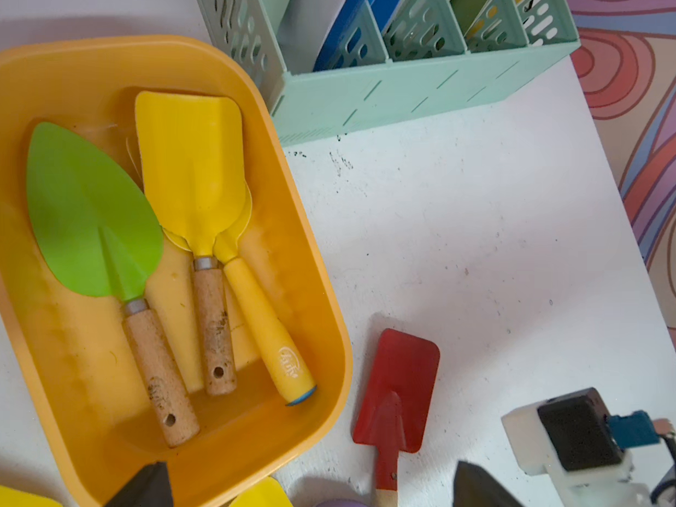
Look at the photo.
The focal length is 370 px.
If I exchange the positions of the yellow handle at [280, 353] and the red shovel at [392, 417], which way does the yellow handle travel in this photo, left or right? Right
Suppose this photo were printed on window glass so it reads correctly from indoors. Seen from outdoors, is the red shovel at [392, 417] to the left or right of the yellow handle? Left
